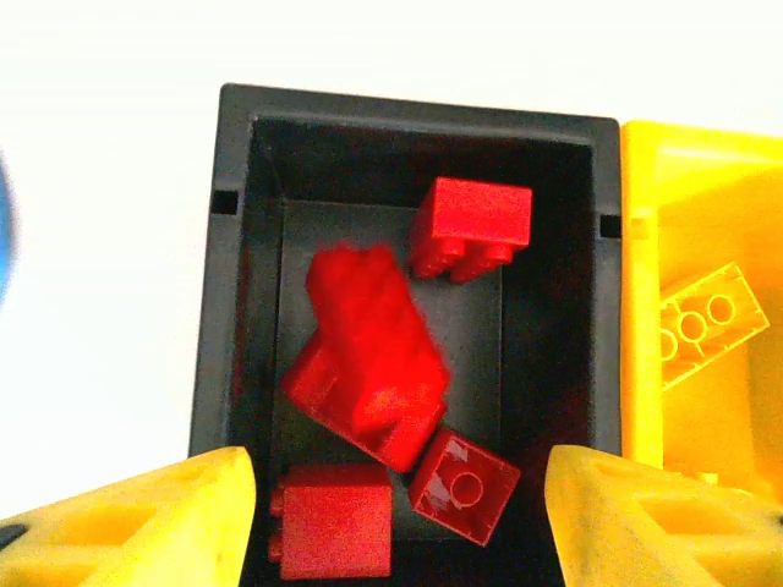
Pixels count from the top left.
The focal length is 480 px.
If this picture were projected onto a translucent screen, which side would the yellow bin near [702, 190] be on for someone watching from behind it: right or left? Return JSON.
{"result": "left"}
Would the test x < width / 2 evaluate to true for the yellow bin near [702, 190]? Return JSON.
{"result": "no"}
